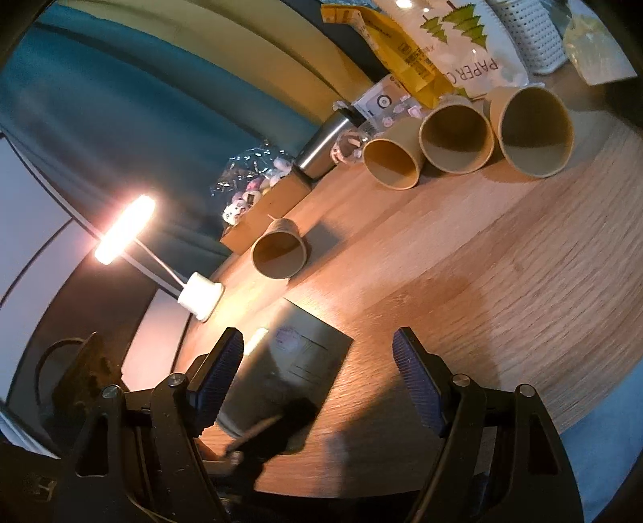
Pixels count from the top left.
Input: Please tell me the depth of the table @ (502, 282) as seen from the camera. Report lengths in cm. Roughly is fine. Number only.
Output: 12
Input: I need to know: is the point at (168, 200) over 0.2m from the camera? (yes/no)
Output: yes
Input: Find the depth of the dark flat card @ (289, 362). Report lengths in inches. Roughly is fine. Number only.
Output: 5
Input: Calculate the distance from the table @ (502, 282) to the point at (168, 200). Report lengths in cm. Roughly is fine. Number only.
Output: 71
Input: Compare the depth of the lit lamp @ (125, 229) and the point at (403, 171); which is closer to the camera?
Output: point at (403, 171)
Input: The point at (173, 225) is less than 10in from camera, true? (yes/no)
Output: no
